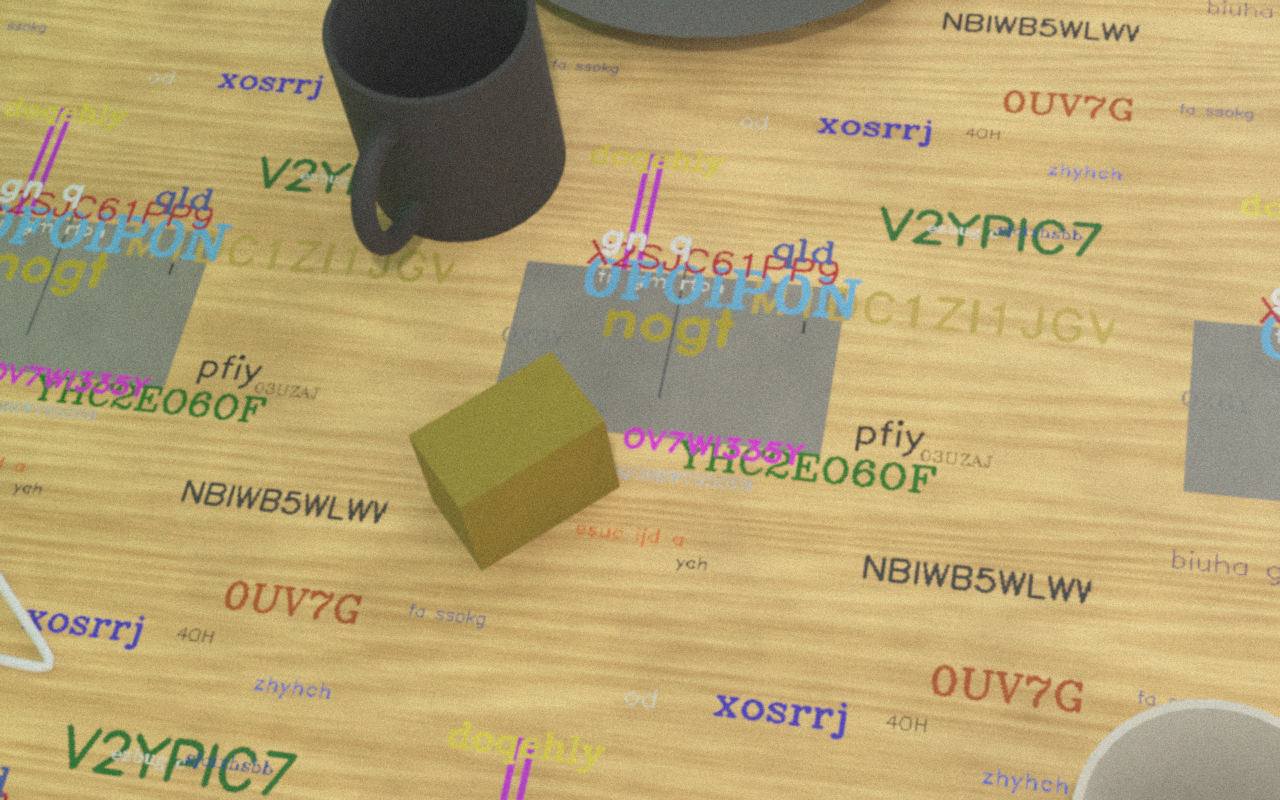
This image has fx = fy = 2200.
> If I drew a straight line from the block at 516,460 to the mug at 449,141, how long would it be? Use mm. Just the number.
141
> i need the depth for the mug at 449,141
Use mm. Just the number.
860
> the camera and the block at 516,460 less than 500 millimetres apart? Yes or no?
no
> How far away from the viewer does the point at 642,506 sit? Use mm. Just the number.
839
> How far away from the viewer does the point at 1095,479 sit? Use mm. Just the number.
825
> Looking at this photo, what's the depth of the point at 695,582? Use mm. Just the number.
819
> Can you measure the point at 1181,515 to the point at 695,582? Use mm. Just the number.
181
